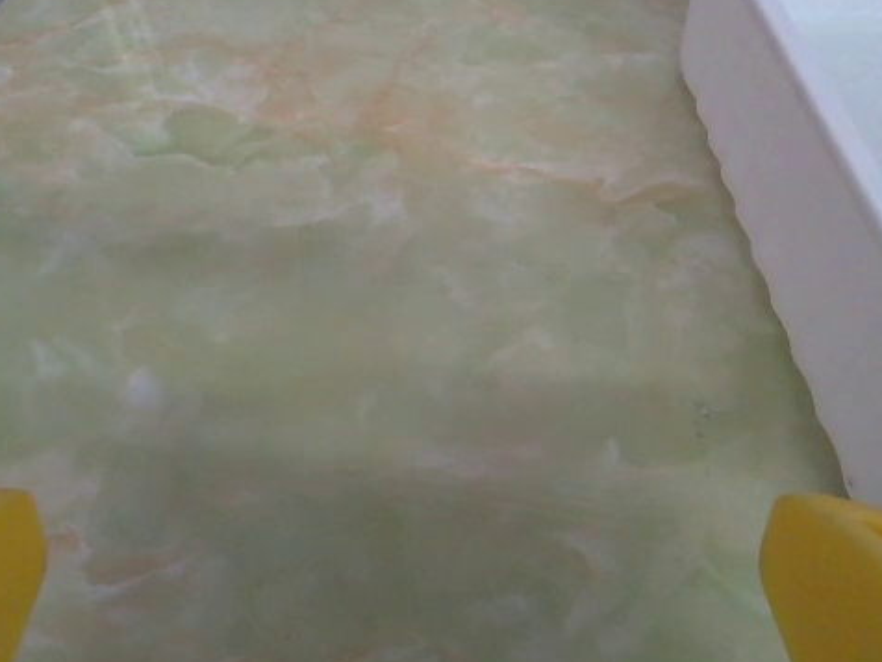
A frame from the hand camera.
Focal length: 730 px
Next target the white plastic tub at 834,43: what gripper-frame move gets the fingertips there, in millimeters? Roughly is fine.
right by 153, up by 13, forward by 196
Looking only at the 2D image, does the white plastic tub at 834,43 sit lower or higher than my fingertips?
higher
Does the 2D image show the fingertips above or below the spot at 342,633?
above
